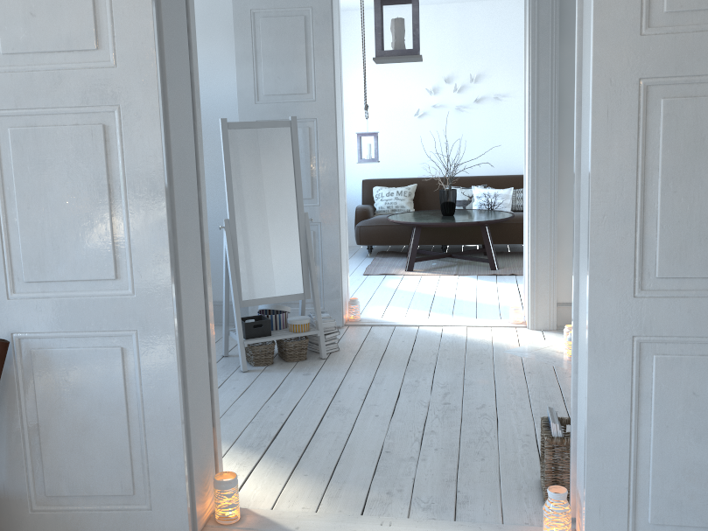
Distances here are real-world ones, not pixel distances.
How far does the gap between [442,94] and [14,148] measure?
7.24 metres

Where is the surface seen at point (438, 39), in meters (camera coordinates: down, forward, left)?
(-2.61, 9.02, -0.98)

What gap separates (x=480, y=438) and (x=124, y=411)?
1670 millimetres

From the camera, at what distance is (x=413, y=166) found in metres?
9.32

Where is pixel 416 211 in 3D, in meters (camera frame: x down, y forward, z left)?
(-0.60, 8.61, -0.68)

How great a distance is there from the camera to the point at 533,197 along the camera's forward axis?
523cm

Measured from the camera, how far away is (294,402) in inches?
159

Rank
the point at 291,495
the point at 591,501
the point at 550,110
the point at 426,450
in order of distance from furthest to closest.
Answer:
the point at 550,110
the point at 426,450
the point at 291,495
the point at 591,501

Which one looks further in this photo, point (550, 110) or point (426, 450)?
point (550, 110)

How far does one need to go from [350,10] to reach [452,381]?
607 cm

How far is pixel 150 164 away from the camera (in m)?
2.40

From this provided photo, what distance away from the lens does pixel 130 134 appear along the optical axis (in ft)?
7.82

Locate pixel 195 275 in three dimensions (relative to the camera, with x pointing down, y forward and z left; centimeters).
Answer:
(4, 268, 55)

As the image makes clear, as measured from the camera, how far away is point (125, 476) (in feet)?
8.44

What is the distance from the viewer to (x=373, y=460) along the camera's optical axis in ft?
10.8

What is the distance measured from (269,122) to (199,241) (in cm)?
215

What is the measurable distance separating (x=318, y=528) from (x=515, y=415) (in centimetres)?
141

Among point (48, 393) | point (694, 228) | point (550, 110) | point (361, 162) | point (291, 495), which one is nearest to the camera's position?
point (694, 228)

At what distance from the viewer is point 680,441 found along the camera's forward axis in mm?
2285

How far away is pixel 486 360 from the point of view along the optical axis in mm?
4685

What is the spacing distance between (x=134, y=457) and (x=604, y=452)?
1.49 meters

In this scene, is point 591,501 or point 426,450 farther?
point 426,450

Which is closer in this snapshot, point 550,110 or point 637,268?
point 637,268
